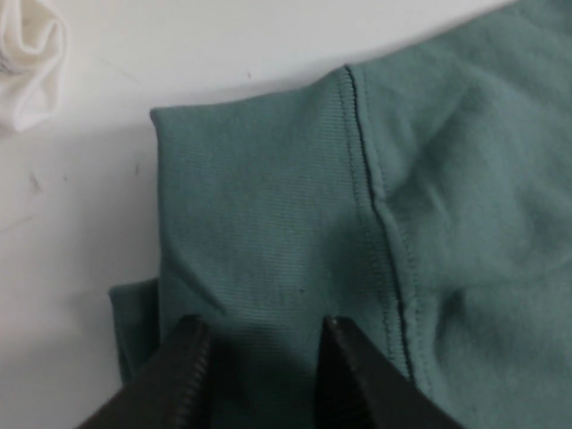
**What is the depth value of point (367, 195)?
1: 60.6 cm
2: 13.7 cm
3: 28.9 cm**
2

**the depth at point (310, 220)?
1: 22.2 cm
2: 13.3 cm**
2

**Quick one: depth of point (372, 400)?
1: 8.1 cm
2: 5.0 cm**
1

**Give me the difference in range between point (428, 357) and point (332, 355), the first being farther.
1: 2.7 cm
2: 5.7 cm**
1

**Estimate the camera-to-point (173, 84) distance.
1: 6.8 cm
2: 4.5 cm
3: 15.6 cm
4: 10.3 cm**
3

